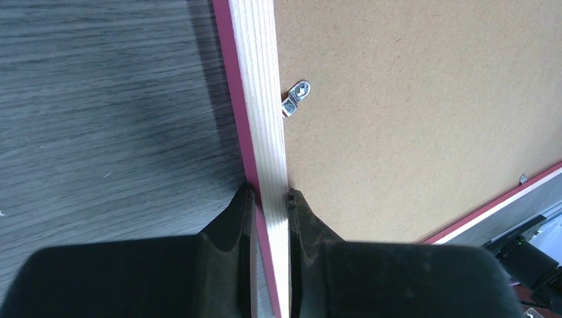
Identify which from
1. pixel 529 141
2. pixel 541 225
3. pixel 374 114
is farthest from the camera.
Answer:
pixel 541 225

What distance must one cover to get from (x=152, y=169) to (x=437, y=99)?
6.62 inches

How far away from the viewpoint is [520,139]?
26.7cm

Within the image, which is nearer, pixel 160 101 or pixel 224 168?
pixel 160 101

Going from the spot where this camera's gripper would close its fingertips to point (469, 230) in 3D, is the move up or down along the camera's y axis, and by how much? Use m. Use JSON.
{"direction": "down", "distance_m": 0.072}

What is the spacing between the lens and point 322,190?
0.567 feet

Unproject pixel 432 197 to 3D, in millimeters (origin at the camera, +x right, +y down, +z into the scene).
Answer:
(131, 32, 246)

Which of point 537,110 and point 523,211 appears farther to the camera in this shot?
point 523,211

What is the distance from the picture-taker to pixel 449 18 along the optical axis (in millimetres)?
147

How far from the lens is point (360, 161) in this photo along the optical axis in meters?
0.175

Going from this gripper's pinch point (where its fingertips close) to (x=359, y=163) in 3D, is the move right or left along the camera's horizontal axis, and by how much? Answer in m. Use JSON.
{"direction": "right", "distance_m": 0.051}

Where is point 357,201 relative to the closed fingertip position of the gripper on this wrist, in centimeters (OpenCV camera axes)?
(5.6, 1.1, 4.7)

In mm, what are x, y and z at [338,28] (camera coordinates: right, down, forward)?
(25, -56, 122)

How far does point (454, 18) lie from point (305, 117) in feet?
0.319

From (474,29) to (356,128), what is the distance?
0.293 ft

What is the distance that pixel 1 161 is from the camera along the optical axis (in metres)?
0.094

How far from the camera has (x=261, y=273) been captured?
0.200 m

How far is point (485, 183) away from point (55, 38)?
1.128 feet

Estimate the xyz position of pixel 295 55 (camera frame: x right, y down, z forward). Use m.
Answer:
(0.006, -0.043, 0.120)

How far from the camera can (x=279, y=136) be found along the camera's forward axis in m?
0.131

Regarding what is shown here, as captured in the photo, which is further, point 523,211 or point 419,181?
point 523,211

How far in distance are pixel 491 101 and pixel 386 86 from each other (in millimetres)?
115

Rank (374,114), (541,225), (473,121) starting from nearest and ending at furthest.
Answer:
(374,114)
(473,121)
(541,225)

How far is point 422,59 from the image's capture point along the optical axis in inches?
6.06

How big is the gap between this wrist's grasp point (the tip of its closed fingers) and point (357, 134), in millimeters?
58

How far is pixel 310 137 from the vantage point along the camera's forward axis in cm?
14.7

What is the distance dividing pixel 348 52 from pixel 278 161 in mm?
60
